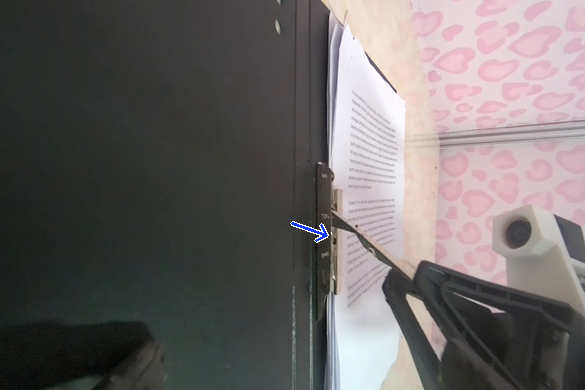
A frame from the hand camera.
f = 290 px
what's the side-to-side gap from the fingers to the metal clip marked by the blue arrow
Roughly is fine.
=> Right: 2 centimetres.
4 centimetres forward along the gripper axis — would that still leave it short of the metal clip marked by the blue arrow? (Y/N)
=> Y.
